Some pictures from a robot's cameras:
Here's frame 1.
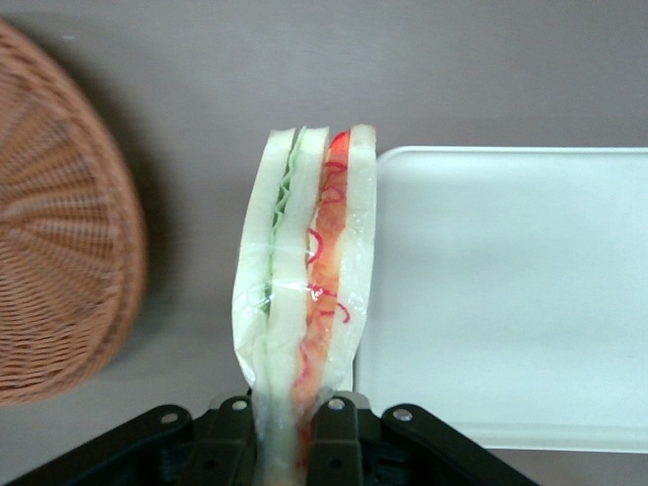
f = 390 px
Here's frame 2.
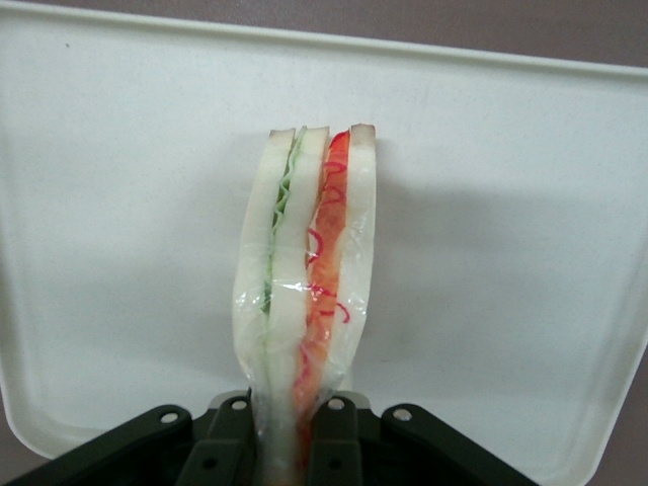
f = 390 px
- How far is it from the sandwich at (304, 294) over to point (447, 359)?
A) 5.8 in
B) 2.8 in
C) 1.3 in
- A
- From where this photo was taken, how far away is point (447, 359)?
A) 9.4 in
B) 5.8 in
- A
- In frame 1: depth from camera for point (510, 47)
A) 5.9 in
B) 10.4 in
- B
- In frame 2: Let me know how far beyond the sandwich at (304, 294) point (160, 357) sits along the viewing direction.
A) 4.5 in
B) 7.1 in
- A
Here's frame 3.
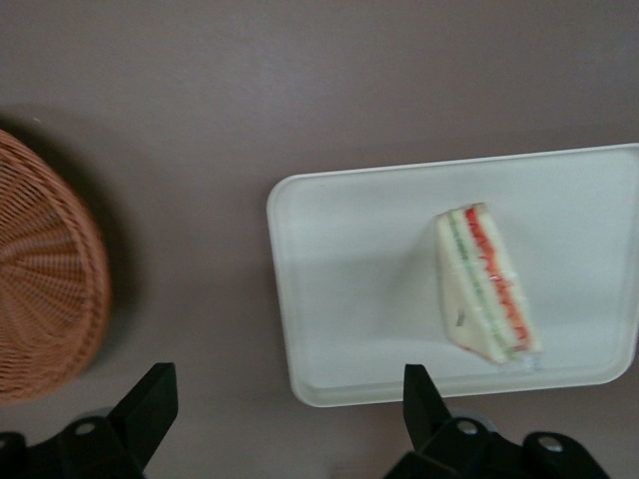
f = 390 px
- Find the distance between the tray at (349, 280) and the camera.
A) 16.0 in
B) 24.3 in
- A
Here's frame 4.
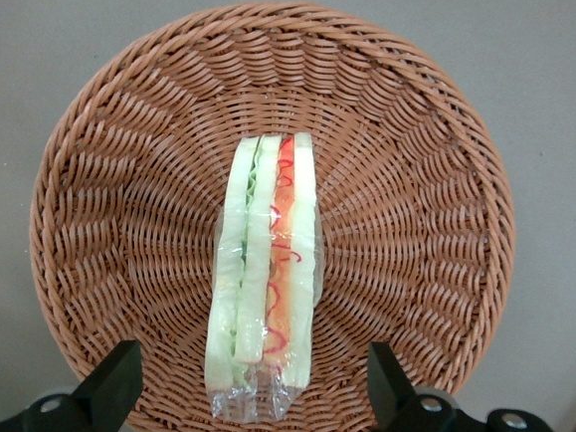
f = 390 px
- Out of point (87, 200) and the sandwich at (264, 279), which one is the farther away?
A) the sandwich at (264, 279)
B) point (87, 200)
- B
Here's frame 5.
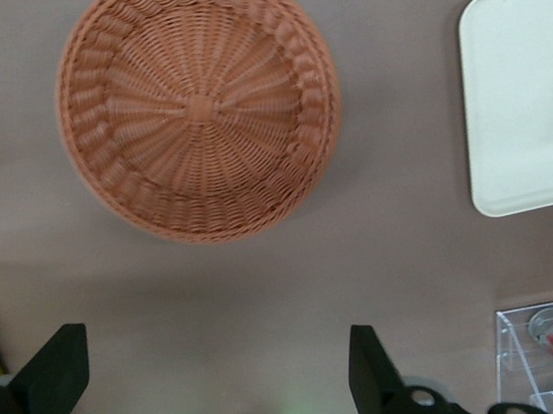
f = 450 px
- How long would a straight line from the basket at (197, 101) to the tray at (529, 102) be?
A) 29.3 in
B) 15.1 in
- B
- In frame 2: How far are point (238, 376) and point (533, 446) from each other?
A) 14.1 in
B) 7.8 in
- B
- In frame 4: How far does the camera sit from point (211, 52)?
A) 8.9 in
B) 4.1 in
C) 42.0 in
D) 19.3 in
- A
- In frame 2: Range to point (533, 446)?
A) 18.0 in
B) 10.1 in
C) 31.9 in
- B
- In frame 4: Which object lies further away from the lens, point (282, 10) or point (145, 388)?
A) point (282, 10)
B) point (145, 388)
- B
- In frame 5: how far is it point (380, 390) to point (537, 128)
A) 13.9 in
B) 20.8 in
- B
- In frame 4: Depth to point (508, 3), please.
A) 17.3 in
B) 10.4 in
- B
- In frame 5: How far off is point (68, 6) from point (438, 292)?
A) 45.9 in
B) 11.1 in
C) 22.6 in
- C
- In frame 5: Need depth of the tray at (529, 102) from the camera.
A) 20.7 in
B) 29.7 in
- A
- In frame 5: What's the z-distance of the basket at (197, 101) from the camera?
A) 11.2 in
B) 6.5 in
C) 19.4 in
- C
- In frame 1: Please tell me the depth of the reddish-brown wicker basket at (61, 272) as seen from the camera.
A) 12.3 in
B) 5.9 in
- A
